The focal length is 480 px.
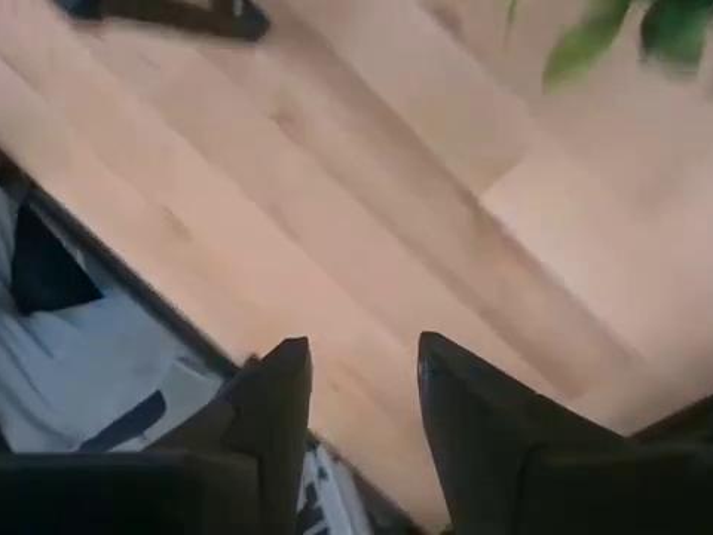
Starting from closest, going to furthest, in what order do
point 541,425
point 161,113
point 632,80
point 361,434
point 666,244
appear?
point 541,425 < point 632,80 < point 666,244 < point 161,113 < point 361,434

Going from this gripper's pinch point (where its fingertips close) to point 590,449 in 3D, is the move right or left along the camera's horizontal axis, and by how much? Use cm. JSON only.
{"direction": "right", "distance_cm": 2.6}

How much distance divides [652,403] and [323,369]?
0.20 meters

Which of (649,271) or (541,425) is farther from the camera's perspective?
(649,271)

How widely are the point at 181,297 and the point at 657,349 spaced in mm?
291

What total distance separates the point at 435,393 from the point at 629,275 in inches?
8.05

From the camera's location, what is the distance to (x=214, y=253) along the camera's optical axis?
0.31 metres

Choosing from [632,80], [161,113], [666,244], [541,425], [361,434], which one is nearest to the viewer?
[541,425]

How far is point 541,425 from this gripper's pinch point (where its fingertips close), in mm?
48

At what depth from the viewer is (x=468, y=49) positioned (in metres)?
0.23

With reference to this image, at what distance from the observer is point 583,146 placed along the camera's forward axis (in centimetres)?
23.8

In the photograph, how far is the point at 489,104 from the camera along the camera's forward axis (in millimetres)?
240

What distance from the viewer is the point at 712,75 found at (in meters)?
0.22

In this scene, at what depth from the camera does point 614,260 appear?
0.841 feet

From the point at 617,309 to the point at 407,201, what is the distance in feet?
0.41

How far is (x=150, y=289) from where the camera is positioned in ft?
1.08

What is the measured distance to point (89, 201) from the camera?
31.4 cm

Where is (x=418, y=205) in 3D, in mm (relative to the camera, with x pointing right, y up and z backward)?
(33, 34, -267)

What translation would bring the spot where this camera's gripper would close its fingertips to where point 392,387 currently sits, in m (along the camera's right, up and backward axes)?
(0.020, -0.059, -0.209)

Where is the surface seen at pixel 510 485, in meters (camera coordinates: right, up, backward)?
(0.021, -0.031, -0.069)

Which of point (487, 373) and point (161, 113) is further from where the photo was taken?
point (161, 113)

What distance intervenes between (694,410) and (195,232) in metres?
0.31

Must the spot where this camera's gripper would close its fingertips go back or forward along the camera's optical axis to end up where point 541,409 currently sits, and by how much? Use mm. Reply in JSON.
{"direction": "back", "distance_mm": 38}

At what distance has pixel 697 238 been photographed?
0.800 feet

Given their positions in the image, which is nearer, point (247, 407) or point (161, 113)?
point (247, 407)

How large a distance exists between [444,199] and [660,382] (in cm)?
15.8

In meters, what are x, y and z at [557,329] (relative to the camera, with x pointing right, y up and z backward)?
(0.112, -0.035, -0.278)
